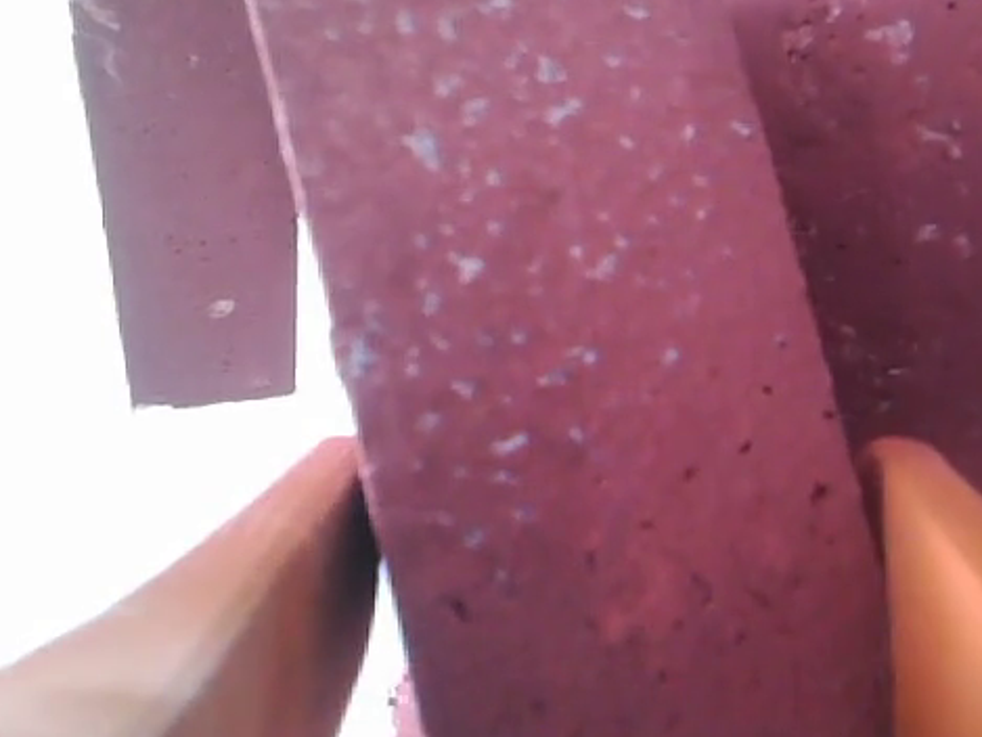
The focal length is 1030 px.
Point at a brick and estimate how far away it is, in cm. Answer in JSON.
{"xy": [616, 499], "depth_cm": 10.3}
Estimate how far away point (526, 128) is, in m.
0.105
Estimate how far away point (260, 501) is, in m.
0.097
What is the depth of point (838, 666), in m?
0.107
